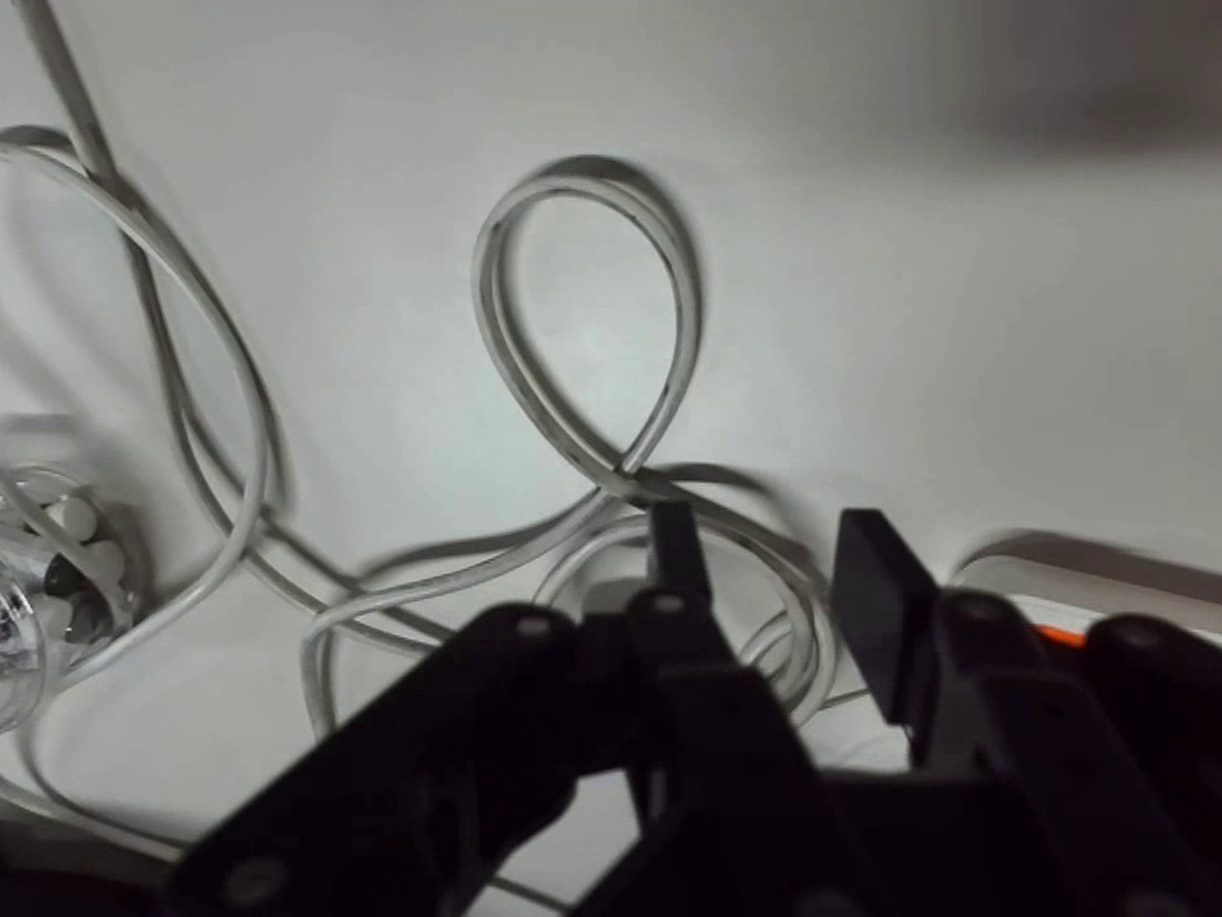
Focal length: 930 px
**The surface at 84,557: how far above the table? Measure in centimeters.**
2.5

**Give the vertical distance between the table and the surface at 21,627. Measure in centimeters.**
5.2

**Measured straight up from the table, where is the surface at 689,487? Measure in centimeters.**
0.0

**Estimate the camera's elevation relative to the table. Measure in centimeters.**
37.1

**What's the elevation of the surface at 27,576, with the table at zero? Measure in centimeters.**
4.6

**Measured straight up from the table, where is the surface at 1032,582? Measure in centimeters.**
2.8

